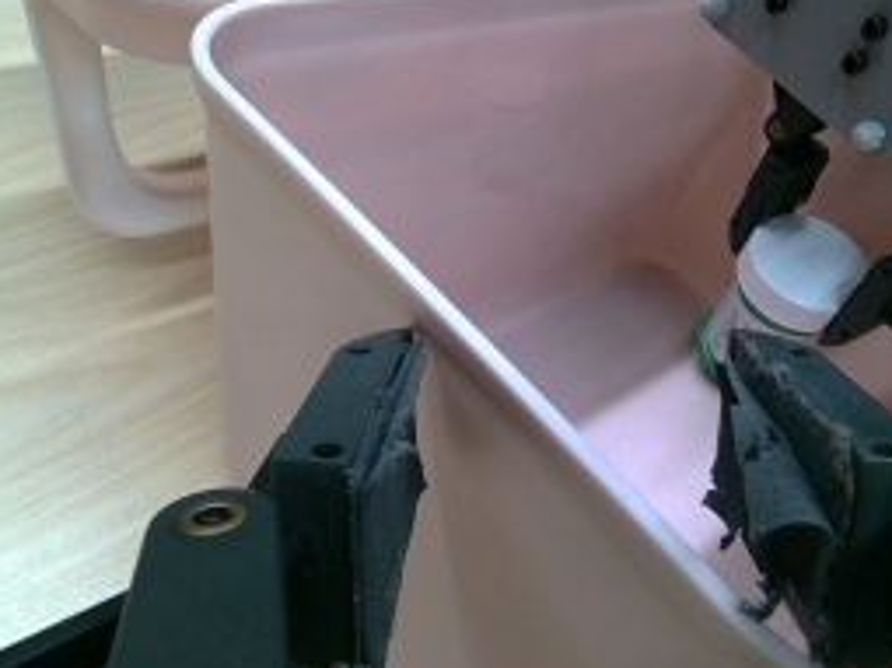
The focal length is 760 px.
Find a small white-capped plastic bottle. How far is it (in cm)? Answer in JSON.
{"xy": [802, 267], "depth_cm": 24.0}
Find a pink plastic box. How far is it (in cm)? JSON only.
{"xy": [484, 152], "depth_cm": 21.9}
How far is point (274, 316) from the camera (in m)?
0.140
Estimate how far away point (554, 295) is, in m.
0.299
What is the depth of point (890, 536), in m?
0.069
